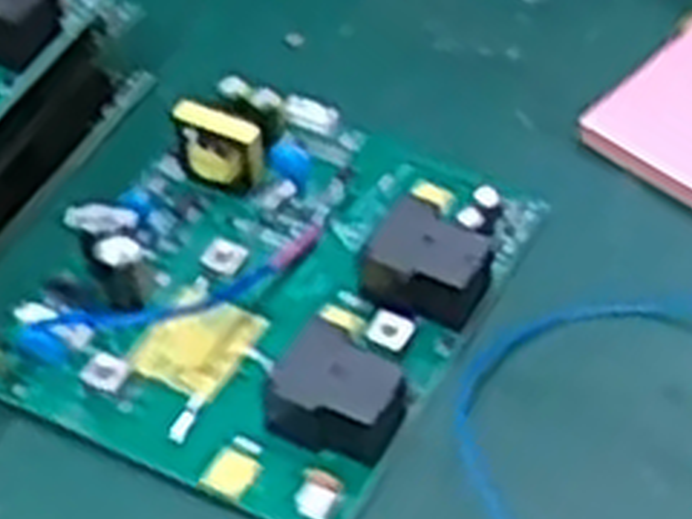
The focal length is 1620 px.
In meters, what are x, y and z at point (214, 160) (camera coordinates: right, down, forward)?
(-0.038, -0.029, 0.478)

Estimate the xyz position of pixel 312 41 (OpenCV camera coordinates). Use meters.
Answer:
(-0.011, -0.072, 0.538)

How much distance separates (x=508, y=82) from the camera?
0.52m

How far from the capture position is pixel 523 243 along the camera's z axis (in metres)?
0.47

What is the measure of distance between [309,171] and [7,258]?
91 millimetres

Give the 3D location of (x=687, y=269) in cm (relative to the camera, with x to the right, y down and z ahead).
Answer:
(9.9, 0.3, 46.3)

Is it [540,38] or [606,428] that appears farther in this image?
[540,38]

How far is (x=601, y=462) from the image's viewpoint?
41.8 centimetres

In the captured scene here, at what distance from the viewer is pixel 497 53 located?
52.7 centimetres

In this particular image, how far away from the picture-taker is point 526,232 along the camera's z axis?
47.3 centimetres

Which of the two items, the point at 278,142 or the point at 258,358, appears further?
the point at 278,142

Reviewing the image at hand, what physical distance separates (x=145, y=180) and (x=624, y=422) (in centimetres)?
16.3

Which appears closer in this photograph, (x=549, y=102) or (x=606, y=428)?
(x=606, y=428)

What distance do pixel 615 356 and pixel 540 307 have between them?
0.03m

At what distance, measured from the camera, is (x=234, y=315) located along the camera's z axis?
455mm

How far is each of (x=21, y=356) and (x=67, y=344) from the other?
0.49 inches

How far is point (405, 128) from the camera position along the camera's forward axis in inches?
19.81

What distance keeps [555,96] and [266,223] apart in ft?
0.33

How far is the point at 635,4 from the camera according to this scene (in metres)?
0.54

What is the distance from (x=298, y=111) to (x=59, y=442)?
12.7cm

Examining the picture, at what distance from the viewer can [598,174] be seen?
0.49 m
